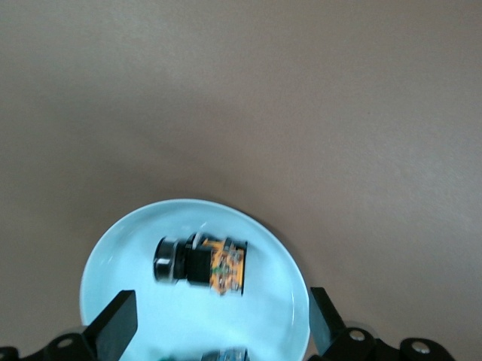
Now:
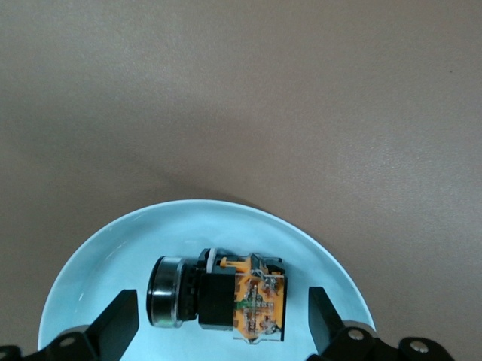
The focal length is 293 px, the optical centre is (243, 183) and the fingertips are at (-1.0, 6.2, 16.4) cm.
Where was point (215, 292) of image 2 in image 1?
[198, 262]
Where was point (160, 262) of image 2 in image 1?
[162, 240]
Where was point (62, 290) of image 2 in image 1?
[96, 259]
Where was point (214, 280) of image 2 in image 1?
[197, 255]
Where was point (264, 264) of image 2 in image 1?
[233, 244]
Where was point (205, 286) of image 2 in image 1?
[191, 259]
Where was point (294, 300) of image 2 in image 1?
[254, 269]
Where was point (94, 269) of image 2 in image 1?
[117, 244]
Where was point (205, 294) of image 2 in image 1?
[191, 263]
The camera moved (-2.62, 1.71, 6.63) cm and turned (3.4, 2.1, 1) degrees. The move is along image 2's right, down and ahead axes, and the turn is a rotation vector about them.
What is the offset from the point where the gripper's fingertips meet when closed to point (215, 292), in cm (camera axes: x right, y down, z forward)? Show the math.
Same point in image 1: (198, 262)
Lens distortion: small
With the camera's turn undone = (198, 262) rotated by (-3.4, -2.1, -1) degrees = (188, 282)
Disparity in x = 188 - 215 = -27 px
Pixels from centre = 188 - 243 = -55 px
Depth = (focal length * move right - pixels from centre * move ahead) / disparity = (293 * (-2.62) - (-55) * 6.63) / (-27) = (-767.66 - (-364.65)) / (-27) = -403.01 / (-27) = 14.9 cm
Right of the camera = (x - centre x) * depth / focal length = (215 - 243) * 14.9 / 293 = -1.4 cm
Down from the camera = (y - centre y) * depth / focal length = (292 - 183) * 14.9 / 293 = 5.5 cm
Offset = (right, down, depth) - fingertips = (-1.4, 5.5, 14.9) - (-1.0, 6.2, 16.4) = (-0.4, -0.7, -1.5) cm
Between the fingers? yes
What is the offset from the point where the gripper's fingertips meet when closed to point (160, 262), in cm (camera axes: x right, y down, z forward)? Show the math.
Same point in image 1: (162, 240)
Lens distortion: small
With the camera's turn undone = (162, 240) rotated by (-3.4, -2.1, -1) degrees = (150, 261)
Disparity in x = 150 - 160 = -10 px
Pixels from centre = 150 - 243 = -93 px
Depth = (focal length * move right - pixels from centre * move ahead) / disparity = (293 * (-2.62) - (-93) * 6.63) / (-10) = (-767.66 - (-616.59)) / (-10) = -151.07 / (-10) = 15.1 cm
Right of the camera = (x - centre x) * depth / focal length = (160 - 243) * 15.1 / 293 = -4.3 cm
Down from the camera = (y - centre y) * depth / focal length = (262 - 183) * 15.1 / 293 = 4.1 cm
Offset = (right, down, depth) - fingertips = (-4.3, 4.1, 15.1) - (-1.0, 6.2, 16.4) = (-3.3, -2.1, -1.3) cm
Between the fingers? no
